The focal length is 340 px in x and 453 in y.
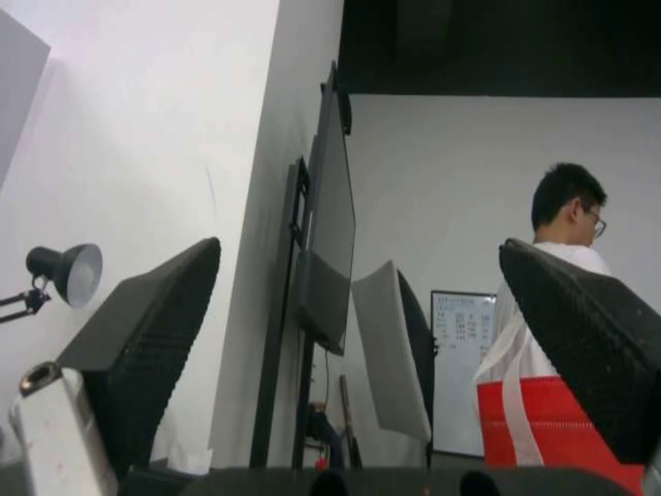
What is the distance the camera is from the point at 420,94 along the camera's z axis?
361.5 cm

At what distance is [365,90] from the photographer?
3673mm

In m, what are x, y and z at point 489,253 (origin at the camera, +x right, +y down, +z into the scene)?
(1.462, 0.035, 3.122)

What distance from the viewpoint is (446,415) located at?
2428 mm

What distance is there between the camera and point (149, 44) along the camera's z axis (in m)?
1.175

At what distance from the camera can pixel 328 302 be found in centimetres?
114.0

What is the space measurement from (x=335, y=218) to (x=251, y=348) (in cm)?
43.3

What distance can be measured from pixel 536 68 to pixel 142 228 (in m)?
3.781

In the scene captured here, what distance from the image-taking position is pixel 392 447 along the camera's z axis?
2686 millimetres

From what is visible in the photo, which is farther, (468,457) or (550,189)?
(468,457)

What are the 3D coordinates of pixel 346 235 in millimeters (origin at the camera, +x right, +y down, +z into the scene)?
(58, -41, 1480)

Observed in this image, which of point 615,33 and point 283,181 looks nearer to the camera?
point 283,181

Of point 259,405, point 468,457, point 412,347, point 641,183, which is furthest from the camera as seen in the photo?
point 641,183

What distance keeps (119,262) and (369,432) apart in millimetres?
2282

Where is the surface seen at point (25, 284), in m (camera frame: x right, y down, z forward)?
(-0.961, 0.084, 1.019)

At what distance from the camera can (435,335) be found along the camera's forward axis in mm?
2551

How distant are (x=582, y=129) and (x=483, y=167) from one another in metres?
1.021

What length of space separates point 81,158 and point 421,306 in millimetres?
2664

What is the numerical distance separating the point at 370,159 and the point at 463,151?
0.956 m

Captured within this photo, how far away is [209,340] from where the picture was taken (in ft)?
2.945

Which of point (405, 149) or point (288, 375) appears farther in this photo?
point (405, 149)

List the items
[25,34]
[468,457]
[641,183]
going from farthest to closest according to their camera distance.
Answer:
[641,183] > [468,457] > [25,34]

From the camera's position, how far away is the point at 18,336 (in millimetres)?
982
